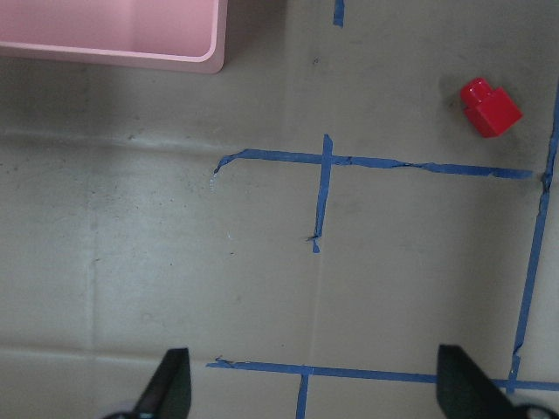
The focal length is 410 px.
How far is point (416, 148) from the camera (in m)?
0.431
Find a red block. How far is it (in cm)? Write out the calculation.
Pixel: (492, 111)
Edges: (468, 83), (506, 129)
Size in the image = √((506 − 468)² + (129 − 83)²) = 60 px
Actual size ≈ 5.9 cm
Depth = focal length × actual size ÷ size in the image = 410 × 5.9 ÷ 60 = 40.3 cm
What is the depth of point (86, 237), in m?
0.444
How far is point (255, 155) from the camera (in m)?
0.432
